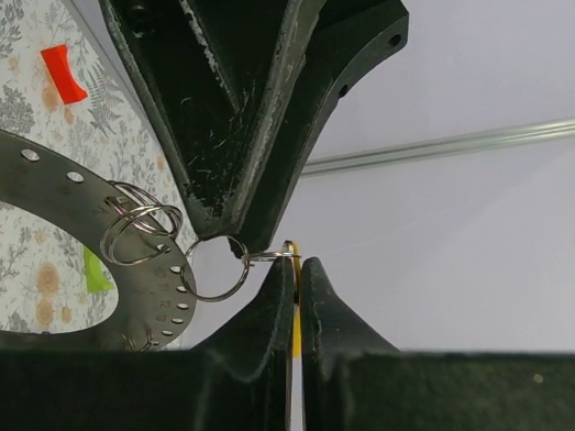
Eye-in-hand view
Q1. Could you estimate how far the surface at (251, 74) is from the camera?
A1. 141 mm

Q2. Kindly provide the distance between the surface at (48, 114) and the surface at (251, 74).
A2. 583 mm

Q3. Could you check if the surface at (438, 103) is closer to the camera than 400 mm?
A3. no

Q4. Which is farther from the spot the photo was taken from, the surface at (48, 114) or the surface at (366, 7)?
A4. the surface at (48, 114)

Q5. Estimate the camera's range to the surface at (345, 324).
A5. 91 mm

